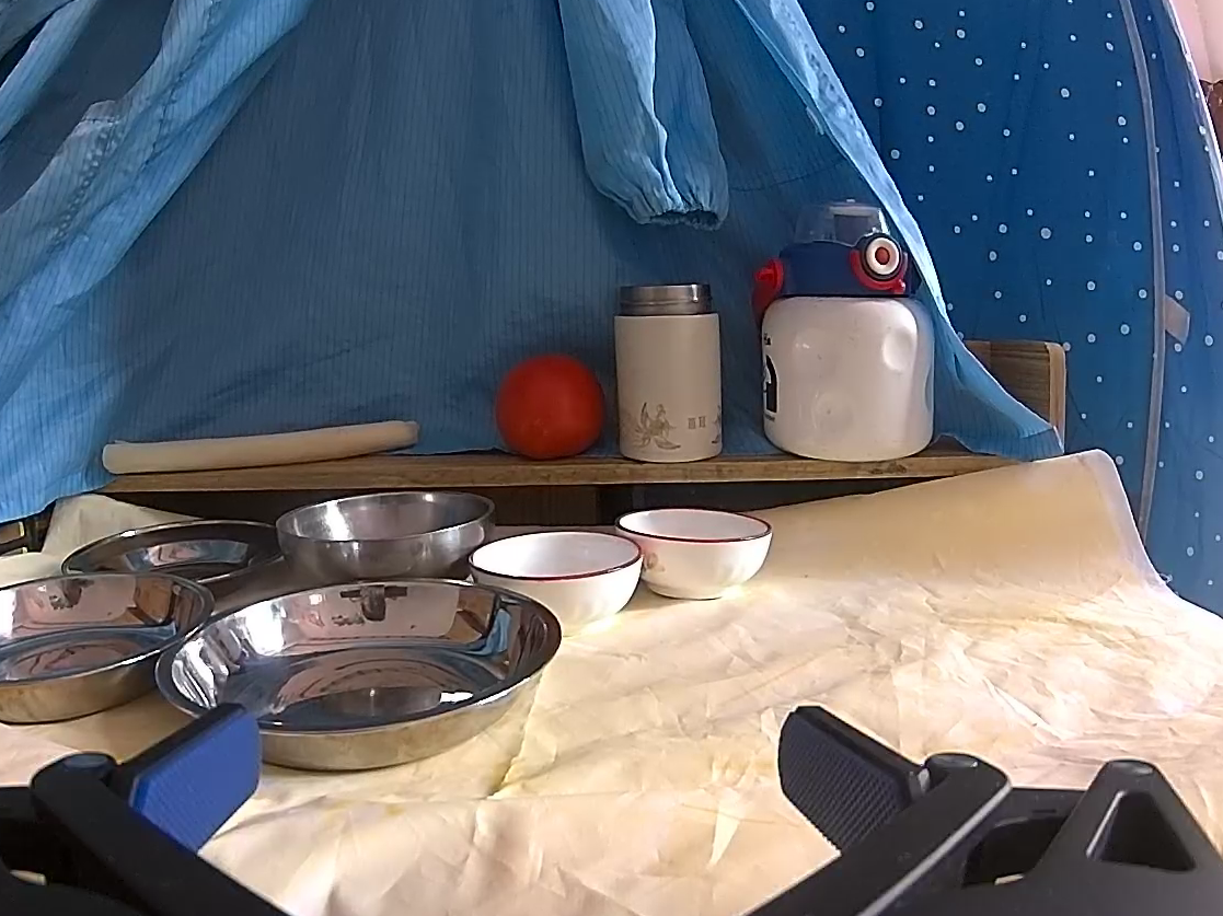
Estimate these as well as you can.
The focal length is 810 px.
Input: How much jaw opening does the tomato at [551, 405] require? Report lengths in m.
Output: 0.072 m
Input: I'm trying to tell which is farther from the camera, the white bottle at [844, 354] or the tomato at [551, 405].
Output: the tomato
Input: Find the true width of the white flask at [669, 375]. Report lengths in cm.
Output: 6.7 cm
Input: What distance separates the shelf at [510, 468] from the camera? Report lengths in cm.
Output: 51.7 cm
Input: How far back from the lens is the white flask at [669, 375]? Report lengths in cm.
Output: 48.6 cm
